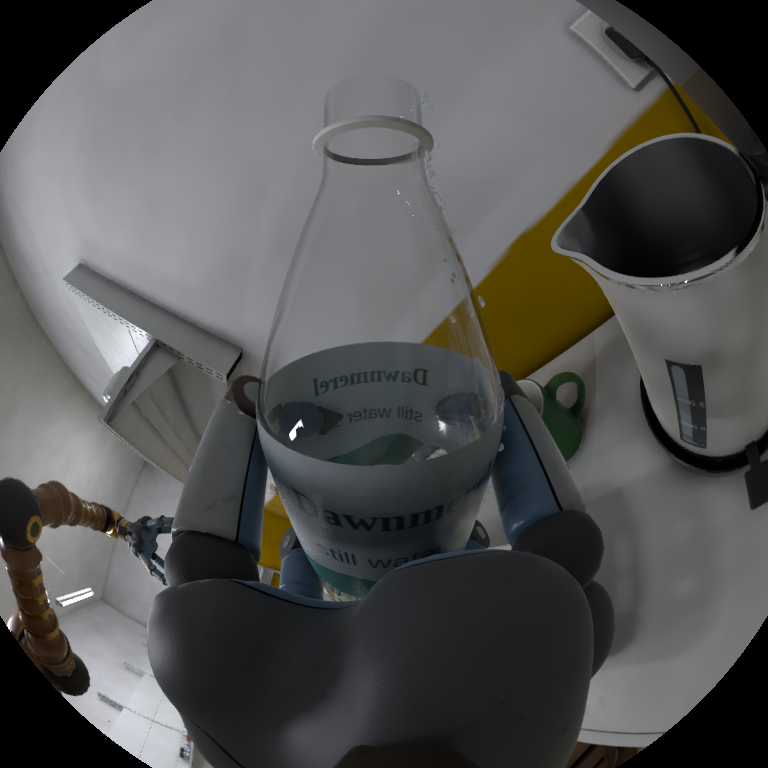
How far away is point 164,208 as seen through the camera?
256 mm

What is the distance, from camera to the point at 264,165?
0.716 ft

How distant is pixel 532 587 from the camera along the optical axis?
2.3cm

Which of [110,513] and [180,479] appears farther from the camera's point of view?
[180,479]

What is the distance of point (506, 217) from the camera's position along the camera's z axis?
23.0cm

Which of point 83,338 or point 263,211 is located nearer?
point 263,211

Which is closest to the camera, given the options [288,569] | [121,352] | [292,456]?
[292,456]

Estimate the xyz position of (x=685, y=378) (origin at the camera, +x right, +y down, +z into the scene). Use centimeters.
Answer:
(15.5, -0.3, 7.6)

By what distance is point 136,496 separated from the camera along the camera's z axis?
2920mm

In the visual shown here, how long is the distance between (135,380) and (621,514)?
2.478 ft

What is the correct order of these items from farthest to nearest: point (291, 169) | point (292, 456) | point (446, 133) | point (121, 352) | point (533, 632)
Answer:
point (121, 352), point (291, 169), point (446, 133), point (292, 456), point (533, 632)

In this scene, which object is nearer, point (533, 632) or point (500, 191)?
point (533, 632)

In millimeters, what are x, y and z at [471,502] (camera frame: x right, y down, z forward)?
(23, 31, 64)

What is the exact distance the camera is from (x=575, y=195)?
0.599ft

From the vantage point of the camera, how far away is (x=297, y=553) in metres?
0.118

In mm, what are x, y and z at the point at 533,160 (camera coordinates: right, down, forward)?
(146, -219, 171)

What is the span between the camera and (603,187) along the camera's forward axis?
3.86 inches

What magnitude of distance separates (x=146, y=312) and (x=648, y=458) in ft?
2.786

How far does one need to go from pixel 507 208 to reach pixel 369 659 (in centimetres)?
32.3

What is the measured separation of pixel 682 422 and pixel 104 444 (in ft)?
13.943

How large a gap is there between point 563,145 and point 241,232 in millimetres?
399

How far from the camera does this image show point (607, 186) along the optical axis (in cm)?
9.7

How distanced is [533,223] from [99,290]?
0.856 meters
